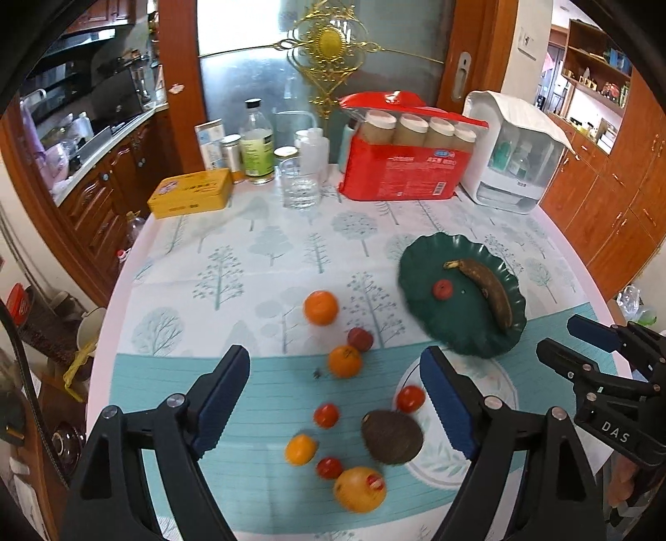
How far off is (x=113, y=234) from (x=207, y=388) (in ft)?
5.089

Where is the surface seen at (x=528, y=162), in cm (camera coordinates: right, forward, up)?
(49.6, 44.7, 30.2)

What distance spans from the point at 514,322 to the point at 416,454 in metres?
0.266

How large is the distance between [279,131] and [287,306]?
0.422 m

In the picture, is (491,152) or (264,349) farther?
(491,152)

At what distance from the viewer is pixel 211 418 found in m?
0.071

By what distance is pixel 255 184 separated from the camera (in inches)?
21.49

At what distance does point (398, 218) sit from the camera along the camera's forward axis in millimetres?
497

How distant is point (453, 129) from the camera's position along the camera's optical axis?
1.309 ft

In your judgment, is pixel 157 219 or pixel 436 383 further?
pixel 157 219

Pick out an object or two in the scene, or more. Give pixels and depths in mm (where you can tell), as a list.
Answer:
- glass [299, 187]
- yellow fruit [360, 489]: 181 mm
- dark avocado [391, 436]: 218 mm
- dark green scalloped plate [420, 258]: 408 mm
- yellow tin [191, 192]: 450 mm
- small red fruit [442, 289]: 354 mm

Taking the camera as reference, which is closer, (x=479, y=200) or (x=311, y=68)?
(x=311, y=68)

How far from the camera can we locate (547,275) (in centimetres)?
43.4

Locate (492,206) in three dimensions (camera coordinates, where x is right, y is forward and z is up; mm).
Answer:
(428, 564, 202)

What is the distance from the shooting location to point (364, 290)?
1.259 ft

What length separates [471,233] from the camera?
0.489 m

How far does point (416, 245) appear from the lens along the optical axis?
41.6cm

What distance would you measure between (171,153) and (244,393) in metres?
2.086
